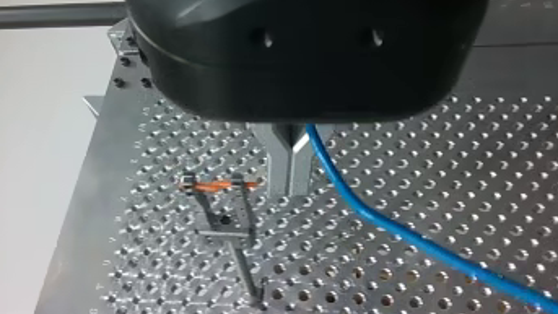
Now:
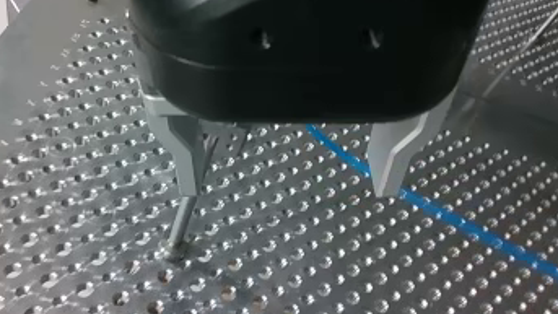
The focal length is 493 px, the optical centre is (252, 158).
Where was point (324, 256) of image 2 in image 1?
[383, 268]
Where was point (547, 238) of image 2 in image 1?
out of view
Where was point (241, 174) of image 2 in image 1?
[297, 210]
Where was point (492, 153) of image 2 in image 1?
[555, 106]
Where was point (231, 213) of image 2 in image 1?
[294, 250]
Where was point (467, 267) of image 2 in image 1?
[532, 243]
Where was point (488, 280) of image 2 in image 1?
[557, 251]
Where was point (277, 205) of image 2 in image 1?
[333, 231]
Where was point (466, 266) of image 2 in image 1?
[531, 241]
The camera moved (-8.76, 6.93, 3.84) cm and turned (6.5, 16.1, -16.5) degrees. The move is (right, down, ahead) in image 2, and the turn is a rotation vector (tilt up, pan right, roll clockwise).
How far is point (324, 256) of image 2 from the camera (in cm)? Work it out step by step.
In image 1: (383, 268)
Lens distortion: small
Corrected for the turn = (383, 268) rotated by (-6.5, -16.1, 16.5) degrees = (201, 338)
Parallax in x = 201 − 324 = -123 px
Pixels from centre = 201 − 252 = -51 px
Depth = (focal length × move right − pixels from centre × move ahead) / parallax = (493 × (-8.76) − (-51) × 3.84) / (-123) = (-4318.68 − (-195.84)) / (-123) = -4122.84 / (-123) = 33.5 cm
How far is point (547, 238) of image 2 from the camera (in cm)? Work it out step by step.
In image 1: out of view, so can't triangulate
Estimated depth ≈ 40.6 cm
